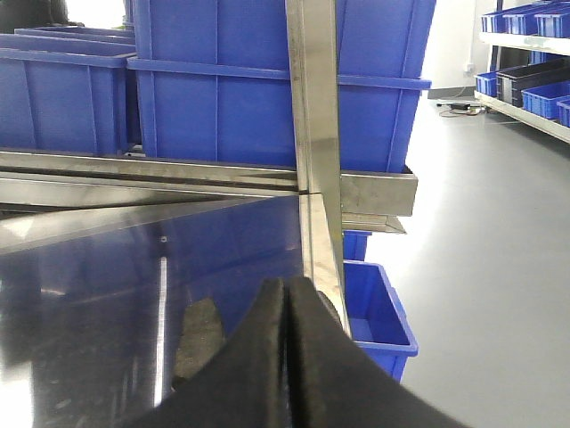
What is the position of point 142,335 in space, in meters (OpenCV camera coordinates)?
(-0.121, 0.116, 0.378)

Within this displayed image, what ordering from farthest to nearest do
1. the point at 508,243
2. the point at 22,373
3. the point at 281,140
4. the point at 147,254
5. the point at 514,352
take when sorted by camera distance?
1. the point at 508,243
2. the point at 514,352
3. the point at 281,140
4. the point at 147,254
5. the point at 22,373

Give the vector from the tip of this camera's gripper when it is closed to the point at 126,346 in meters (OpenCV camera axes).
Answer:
(-0.130, 0.091, 0.246)

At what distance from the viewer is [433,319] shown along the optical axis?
1.61 m

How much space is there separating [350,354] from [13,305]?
1.484ft

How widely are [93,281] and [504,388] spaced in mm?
1288

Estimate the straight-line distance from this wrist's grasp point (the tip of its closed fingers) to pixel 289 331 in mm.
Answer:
19

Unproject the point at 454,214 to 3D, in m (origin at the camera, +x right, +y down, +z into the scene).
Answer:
(0.928, 0.082, 2.431)

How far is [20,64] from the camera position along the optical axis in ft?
2.24

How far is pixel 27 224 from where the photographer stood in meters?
0.62

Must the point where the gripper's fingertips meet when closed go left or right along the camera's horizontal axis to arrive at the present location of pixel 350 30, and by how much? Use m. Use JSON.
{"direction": "right", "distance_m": 0.098}

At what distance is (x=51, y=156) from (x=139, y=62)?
198 mm

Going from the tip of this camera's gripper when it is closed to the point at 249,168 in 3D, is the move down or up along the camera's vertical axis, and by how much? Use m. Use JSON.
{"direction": "up", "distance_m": 0.080}

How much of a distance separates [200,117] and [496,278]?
1.58 m

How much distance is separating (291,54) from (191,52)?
0.587 feet

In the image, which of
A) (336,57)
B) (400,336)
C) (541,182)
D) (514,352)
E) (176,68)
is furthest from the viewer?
(541,182)

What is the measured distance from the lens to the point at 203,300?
0.40 metres

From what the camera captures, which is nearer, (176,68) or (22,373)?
(22,373)

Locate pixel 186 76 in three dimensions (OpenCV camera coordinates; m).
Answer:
(-0.153, -0.192, 0.690)

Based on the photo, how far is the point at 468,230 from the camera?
2.25 m

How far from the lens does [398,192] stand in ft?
2.35

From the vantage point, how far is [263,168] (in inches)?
27.44

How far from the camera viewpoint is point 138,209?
2.118ft

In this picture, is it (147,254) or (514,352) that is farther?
(514,352)

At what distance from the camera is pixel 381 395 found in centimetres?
6.7

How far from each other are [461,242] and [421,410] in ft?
7.34

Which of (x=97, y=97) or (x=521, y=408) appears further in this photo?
(x=521, y=408)
